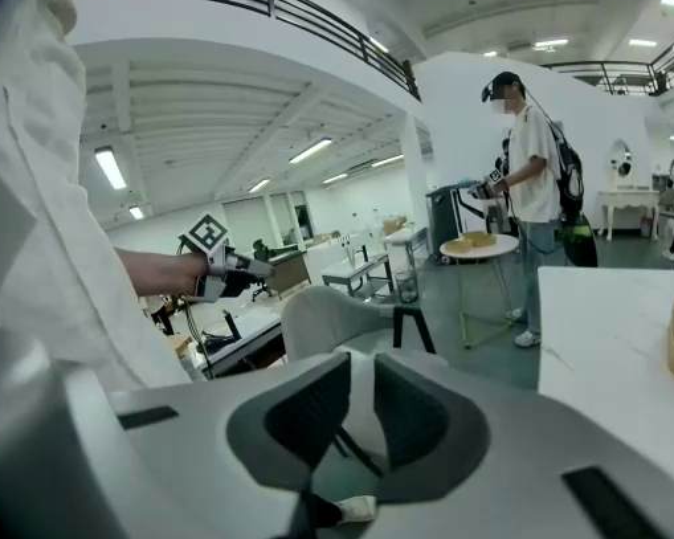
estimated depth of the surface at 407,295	76 inches.
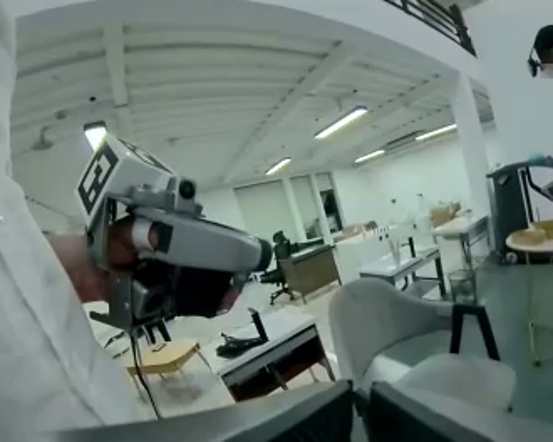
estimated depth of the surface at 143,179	9 inches.
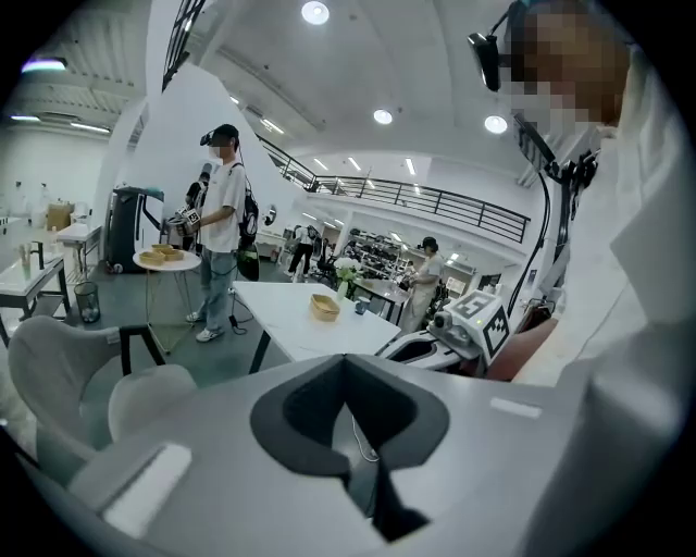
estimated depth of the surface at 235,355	45 inches.
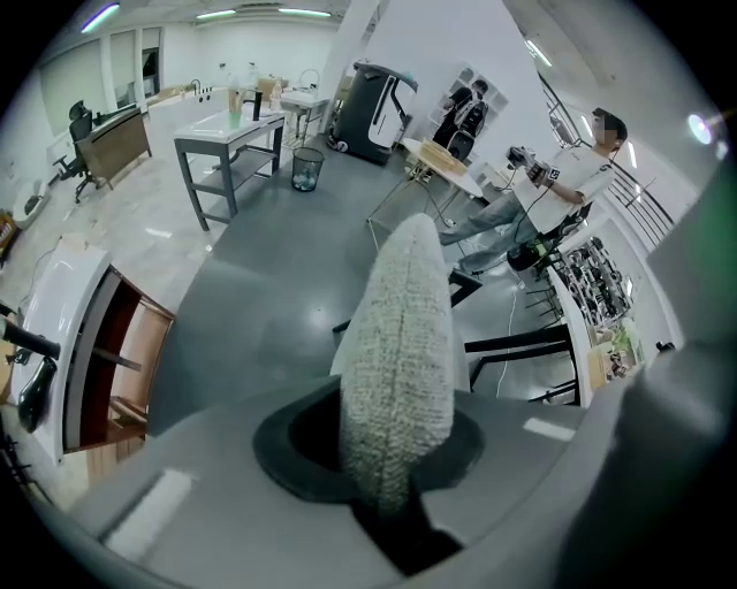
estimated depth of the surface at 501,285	71 inches.
